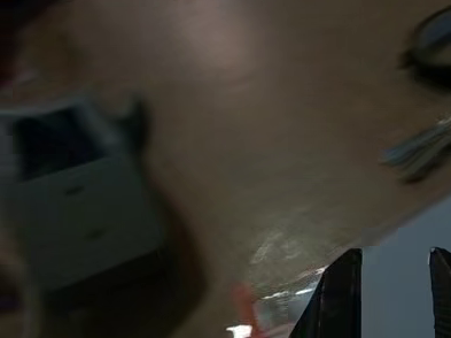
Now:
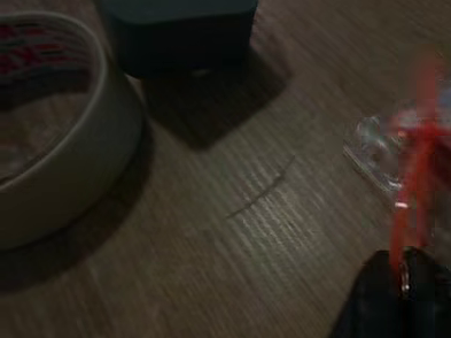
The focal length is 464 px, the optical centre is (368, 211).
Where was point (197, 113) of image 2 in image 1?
[127, 333]
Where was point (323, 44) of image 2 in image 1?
[234, 248]
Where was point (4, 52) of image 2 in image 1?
out of view
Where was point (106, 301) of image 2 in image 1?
out of view
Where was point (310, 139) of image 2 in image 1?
out of view
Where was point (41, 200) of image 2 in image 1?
out of view
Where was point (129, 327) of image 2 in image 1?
out of view
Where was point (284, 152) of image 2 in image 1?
out of view
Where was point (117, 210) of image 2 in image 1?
out of view
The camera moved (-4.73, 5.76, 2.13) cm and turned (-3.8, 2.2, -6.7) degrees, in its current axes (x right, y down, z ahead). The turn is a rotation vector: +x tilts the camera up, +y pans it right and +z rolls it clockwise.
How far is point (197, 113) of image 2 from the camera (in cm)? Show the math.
Same point in image 1: (127, 333)
Lens distortion: small
Without the rotation = (127, 333) rotated by (3.8, -2.2, 6.7) degrees = (96, 273)
Shift in y = 273 - 113 = 160 px
Pixels from centre = 273 - 211 = 62 px
Depth = (focal length · move down - pixels from centre · move ahead) / shift = (464 · 5.76 - 62 · 2.13) / 160 = (2672.64 - 132.06) / 160 = 2540.58 / 160 = 15.9 cm
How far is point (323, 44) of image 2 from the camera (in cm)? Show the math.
Same point in image 1: (234, 248)
Lens distortion: small
Without the rotation = (234, 248) rotated by (3.8, -2.2, 6.7) degrees = (213, 200)
Shift in y = 200 - 44 = 156 px
Pixels from centre = 200 - 211 = -11 px
Depth = (focal length · move down - pixels from centre · move ahead) / shift = (464 · 5.76 - (-11) · 2.13) / 156 = (2672.64 - (-23.43)) / 156 = 2696.07 / 156 = 17.3 cm
